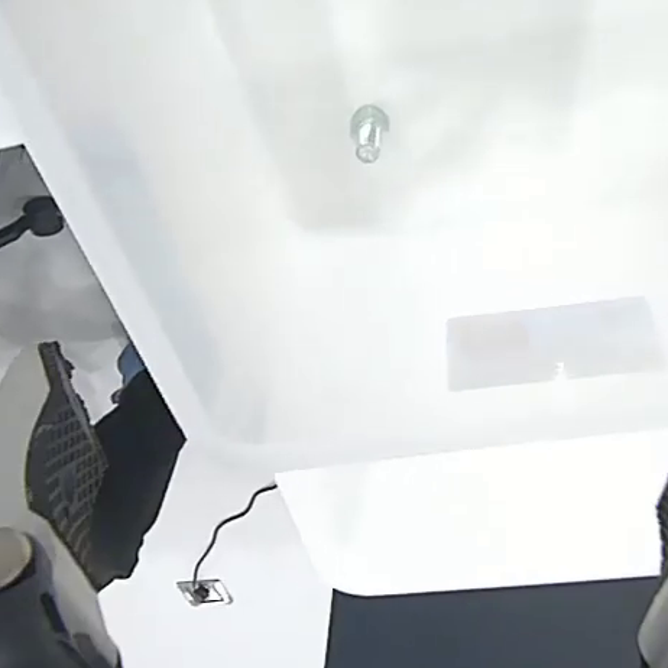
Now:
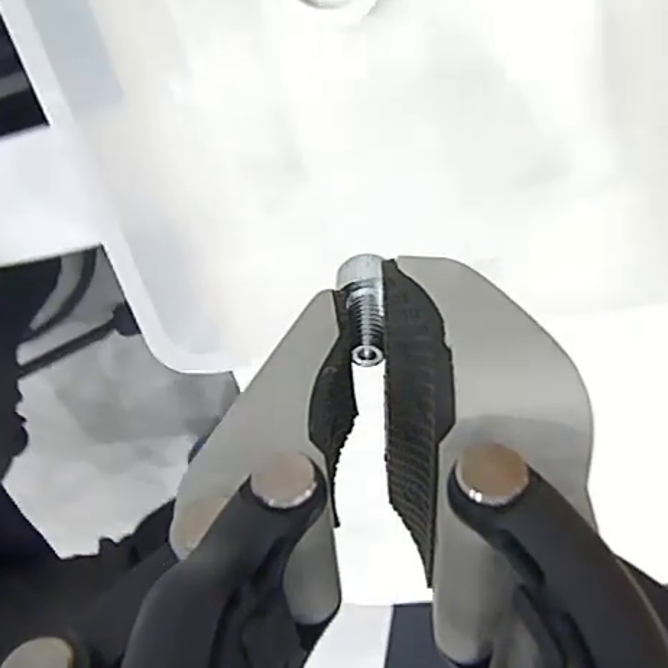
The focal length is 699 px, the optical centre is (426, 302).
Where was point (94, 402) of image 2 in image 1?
[7, 304]
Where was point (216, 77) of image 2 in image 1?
[232, 25]
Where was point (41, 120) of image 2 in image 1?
out of view
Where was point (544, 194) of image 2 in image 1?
[653, 196]
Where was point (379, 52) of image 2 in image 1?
[471, 6]
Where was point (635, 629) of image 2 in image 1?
on the gripper
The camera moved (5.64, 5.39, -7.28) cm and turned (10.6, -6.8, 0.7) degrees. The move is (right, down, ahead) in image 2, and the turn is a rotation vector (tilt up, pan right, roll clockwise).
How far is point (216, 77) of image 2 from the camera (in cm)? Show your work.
Match in image 1: (232, 25)
Lens distortion: small
Without the rotation = (232, 25) rotated by (-10.6, 6.8, -0.7) degrees = (324, 173)
Parallax in x = 324 - 216 = 108 px
Pixels from centre = 324 - 426 = -102 px
Depth = (focal length * move right - pixels from centre * move ahead) / parallax = (699 * 5.64 - (-102) * (-7.28)) / 108 = (3942.36 - 742.56) / 108 = 3199.8 / 108 = 29.6 cm
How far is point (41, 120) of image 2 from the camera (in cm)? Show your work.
Match in image 1: out of view, so can't triangulate
Depth: about 71.1 cm
